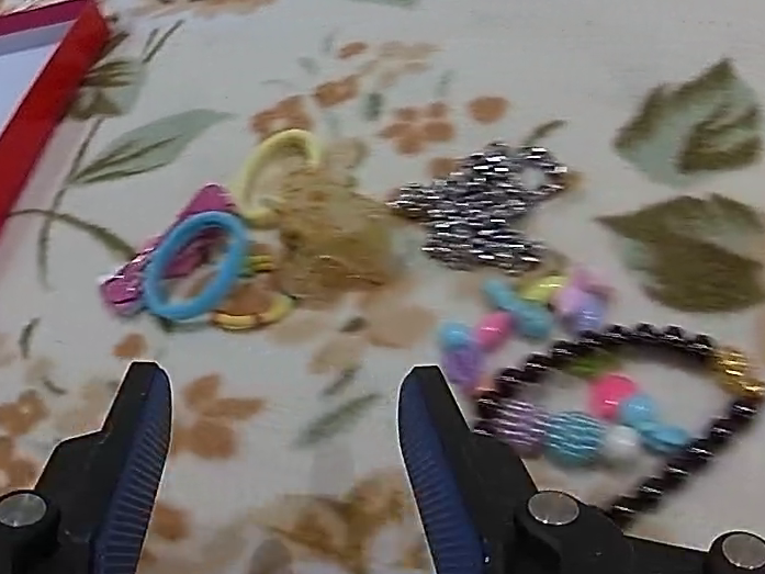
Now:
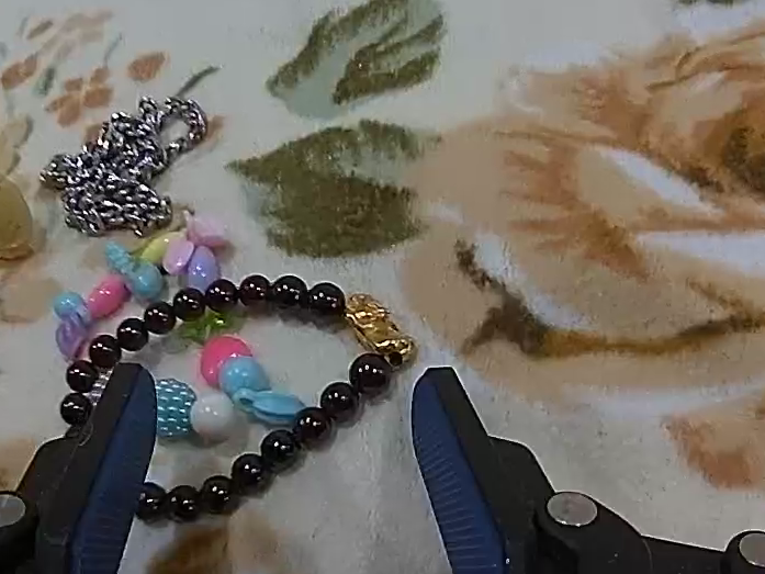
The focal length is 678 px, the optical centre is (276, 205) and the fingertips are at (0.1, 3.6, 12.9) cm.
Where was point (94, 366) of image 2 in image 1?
[500, 395]
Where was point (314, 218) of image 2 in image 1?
[681, 277]
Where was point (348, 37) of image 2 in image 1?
[680, 111]
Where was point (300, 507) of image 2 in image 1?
[693, 523]
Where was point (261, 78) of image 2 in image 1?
[605, 137]
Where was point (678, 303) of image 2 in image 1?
out of view
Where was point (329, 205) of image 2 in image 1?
[693, 267]
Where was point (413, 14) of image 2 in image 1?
[734, 99]
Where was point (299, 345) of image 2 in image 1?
[675, 386]
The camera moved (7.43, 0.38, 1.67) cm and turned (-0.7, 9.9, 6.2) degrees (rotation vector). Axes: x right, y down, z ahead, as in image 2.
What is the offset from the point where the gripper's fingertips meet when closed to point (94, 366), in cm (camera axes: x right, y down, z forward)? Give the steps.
In image 1: (500, 395)
Lens distortion: too large to triangulate
Depth by eye ≈ 15.1 cm
Right of the camera ≈ -4.2 cm
Down from the camera ≈ 3.7 cm
From the fingertips = (right, down, depth) - fingertips = (-4.2, 3.7, 15.1) - (0.1, 3.6, 12.9) = (-4.3, 0.1, 2.2) cm
Would the fingertips close on that exact spot? no
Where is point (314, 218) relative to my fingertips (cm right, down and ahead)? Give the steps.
In image 1: (681, 277)
Lens distortion: too large to triangulate
Depth by eye ≈ 16.1 cm
Right of the camera = (x - centre x) · depth / focal length = (314 - 276) · 16.1 / 678 = 0.9 cm
Down from the camera = (y - centre y) · depth / focal length = (218 - 205) · 16.1 / 678 = 0.3 cm
From the fingertips = (right, down, depth) - fingertips = (0.9, 0.3, 16.1) - (0.1, 3.6, 12.9) = (0.8, -3.3, 3.2) cm
Would the fingertips close on that exact spot? no
